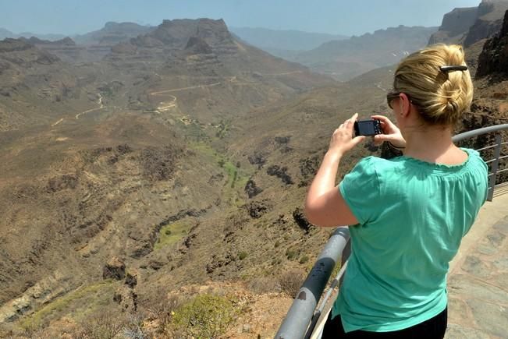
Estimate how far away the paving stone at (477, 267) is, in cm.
485.2
